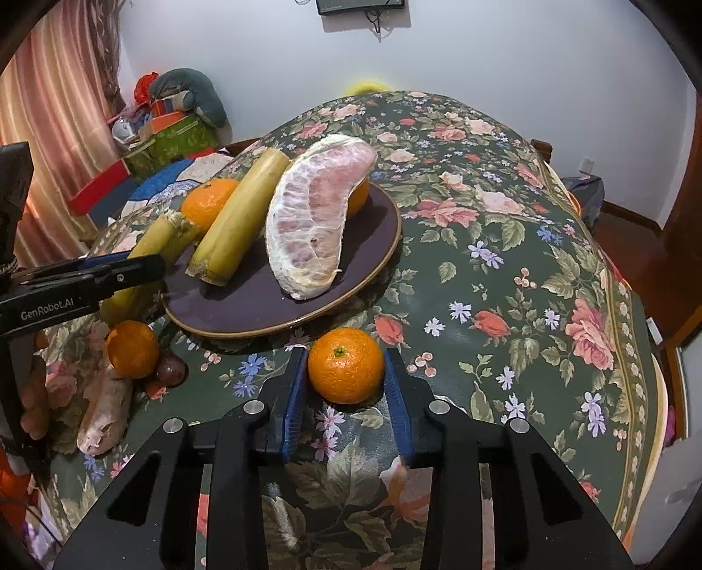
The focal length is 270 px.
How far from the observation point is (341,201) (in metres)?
0.16

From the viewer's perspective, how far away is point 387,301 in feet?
0.52

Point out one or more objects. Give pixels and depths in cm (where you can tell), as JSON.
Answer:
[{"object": "peeled pomelo segment", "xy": [105, 417]}, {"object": "plate", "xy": [246, 303], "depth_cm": 17.1}, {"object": "dark round fruit", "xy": [171, 368], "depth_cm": 13.5}, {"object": "small orange", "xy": [347, 366], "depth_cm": 10.3}]

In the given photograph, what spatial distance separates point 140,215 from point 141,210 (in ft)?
0.39

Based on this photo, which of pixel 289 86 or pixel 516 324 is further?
pixel 289 86

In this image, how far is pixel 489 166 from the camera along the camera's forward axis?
295 mm

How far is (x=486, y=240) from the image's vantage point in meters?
0.18

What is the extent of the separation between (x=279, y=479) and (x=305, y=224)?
13.7 centimetres

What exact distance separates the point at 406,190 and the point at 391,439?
0.708ft

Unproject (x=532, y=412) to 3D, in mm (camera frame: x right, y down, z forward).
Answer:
(101, 65, 108)

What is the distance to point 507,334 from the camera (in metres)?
0.14

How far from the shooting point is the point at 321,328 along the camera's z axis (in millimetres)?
150

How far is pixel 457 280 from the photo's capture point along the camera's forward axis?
16.2cm

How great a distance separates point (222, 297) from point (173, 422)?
0.405ft

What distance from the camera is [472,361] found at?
0.12 m

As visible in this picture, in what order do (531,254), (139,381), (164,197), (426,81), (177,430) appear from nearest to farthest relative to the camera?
1. (177,430)
2. (139,381)
3. (531,254)
4. (164,197)
5. (426,81)

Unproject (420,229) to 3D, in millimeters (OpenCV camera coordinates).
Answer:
(59, -47, 196)

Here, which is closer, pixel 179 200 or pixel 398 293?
pixel 398 293
